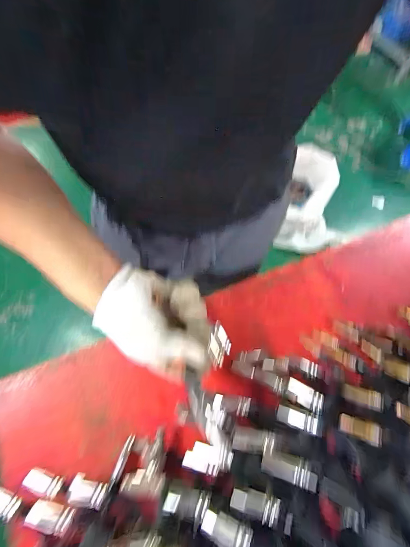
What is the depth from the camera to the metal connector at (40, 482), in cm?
41.2
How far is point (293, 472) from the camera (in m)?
0.324
